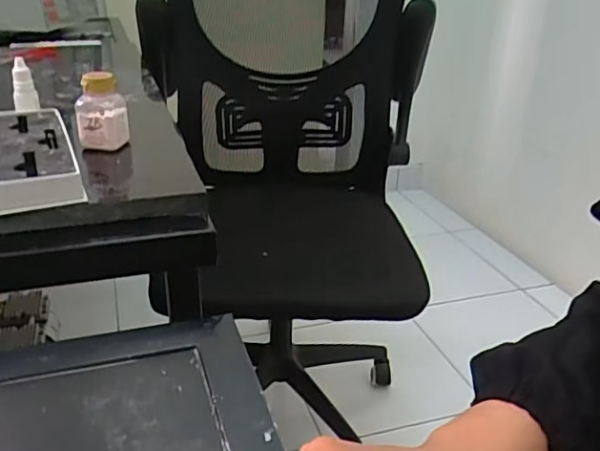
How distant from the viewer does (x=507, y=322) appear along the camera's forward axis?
167.8 centimetres

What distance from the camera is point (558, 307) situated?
1728 mm

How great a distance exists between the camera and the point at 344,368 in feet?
4.35

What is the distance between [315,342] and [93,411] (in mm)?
992

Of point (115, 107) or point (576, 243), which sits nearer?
point (115, 107)

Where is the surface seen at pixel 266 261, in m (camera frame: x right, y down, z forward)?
(-0.067, 0.071, 1.127)

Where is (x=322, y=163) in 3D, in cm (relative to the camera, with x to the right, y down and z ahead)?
(5.2, -14.1, 130.3)

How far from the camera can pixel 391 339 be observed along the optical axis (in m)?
1.35

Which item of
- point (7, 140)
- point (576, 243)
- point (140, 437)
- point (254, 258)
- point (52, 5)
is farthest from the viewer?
point (576, 243)

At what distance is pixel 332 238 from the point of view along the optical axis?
1184mm

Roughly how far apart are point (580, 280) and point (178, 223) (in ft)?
5.41

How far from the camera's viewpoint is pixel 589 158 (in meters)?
1.81

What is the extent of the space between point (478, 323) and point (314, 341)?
581 mm

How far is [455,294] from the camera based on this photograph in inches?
66.96

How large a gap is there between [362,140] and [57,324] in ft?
2.65

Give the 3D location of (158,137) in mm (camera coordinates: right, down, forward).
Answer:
(-211, -132, 837)

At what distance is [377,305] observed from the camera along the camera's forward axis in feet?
3.08

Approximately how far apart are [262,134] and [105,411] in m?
0.94

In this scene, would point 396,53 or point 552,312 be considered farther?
point 552,312

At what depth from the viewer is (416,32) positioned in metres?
1.13

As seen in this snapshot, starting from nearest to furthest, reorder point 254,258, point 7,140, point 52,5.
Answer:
point 7,140 < point 254,258 < point 52,5

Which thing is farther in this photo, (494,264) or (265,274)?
(494,264)

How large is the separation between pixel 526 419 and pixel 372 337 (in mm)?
1058
